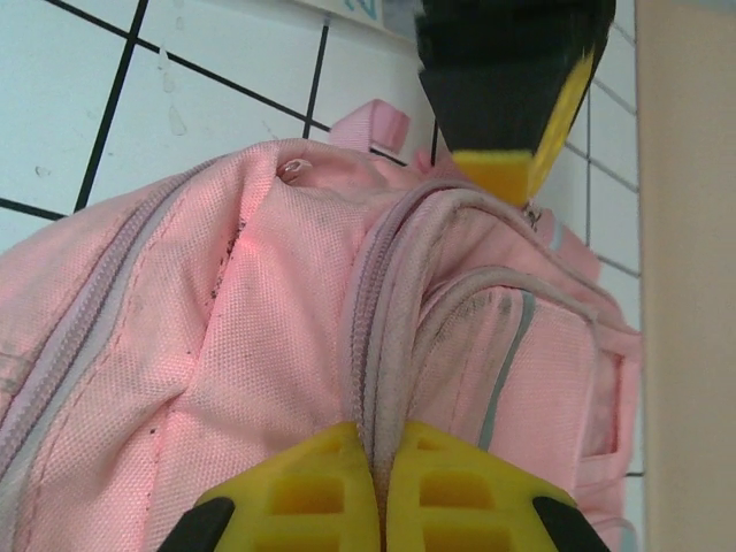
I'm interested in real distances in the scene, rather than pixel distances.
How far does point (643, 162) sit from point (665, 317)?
184mm

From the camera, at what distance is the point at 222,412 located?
0.343ft

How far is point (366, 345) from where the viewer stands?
0.093 meters

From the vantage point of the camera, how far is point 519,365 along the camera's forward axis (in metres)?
0.154

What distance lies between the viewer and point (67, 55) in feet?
0.688

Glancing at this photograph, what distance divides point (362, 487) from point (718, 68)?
2.125 ft

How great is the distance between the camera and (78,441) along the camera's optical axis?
95mm

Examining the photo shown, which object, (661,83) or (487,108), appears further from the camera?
(661,83)

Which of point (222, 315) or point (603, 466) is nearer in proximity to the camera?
point (222, 315)

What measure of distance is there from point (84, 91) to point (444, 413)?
217mm

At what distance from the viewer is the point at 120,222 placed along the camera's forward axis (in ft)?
0.378

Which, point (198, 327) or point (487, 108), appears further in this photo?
point (487, 108)

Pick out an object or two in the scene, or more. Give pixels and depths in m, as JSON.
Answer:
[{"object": "bag", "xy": [230, 334], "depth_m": 0.107}]

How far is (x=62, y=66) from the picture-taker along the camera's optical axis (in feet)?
0.682

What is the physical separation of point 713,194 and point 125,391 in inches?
22.70

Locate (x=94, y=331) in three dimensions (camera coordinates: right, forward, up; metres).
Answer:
(-0.063, 0.104, -0.012)

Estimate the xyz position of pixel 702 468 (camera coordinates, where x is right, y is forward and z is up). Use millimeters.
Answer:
(318, 428, -179)

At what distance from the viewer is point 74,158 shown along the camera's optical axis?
0.206 m
